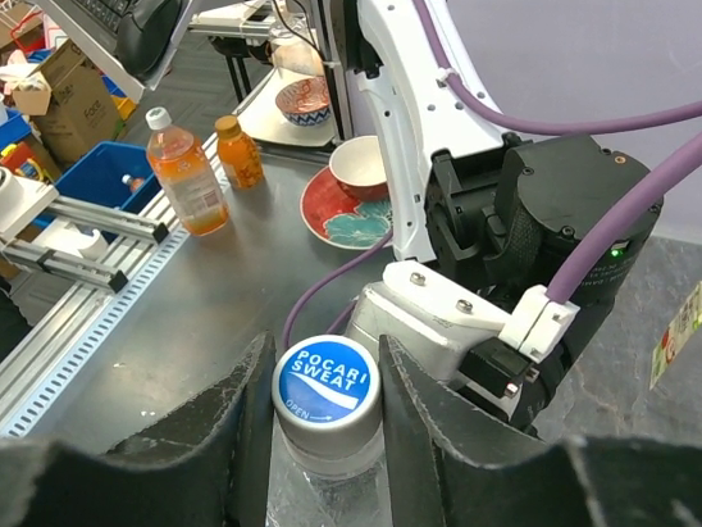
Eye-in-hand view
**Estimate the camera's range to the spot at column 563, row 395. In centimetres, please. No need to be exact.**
57

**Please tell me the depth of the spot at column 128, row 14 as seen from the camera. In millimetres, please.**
518

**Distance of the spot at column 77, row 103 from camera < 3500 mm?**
yes

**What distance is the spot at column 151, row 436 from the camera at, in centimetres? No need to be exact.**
8

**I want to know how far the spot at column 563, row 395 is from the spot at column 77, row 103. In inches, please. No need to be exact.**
96

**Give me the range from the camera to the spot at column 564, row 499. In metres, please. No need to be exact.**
0.04

